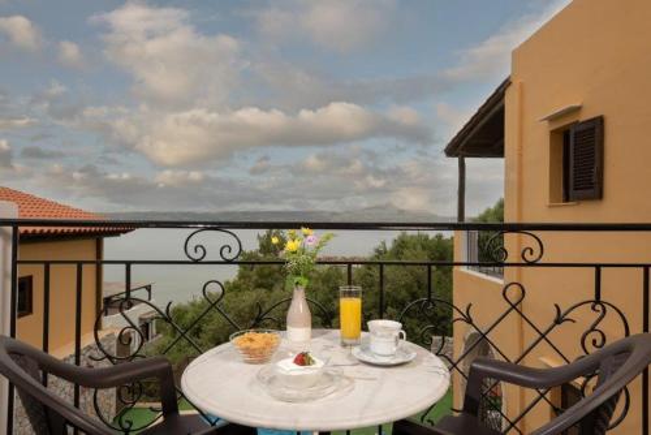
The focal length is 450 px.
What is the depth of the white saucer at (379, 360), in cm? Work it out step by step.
Edge pixels: (351, 354), (416, 356)
Actual span ~ 18.9 cm
Apparent span = sqrt((416 - 351)**2 + (356 - 354)**2) = 65 px
Depth = focal length * actual span / apparent span = 450 * 18.9 / 65 = 130.8 cm
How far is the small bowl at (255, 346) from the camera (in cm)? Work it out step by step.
Edge pixels: (230, 342), (280, 342)
Actual span ~ 14.6 cm
Apparent span = 280 - 230 = 50 px
Depth = focal length * actual span / apparent span = 450 * 14.6 / 50 = 131.4 cm
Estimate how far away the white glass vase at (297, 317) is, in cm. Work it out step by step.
Edge pixels: (299, 285), (299, 343)
Actual span ~ 19.3 cm
Apparent span = 343 - 285 = 58 px
Depth = focal length * actual span / apparent span = 450 * 19.3 / 58 = 149.7 cm
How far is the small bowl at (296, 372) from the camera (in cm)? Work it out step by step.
Edge pixels: (274, 372), (323, 374)
Actual span ~ 12.0 cm
Apparent span = sqrt((323 - 274)**2 + (374 - 372)**2) = 49 px
Depth = focal length * actual span / apparent span = 450 * 12.0 / 49 = 110.2 cm
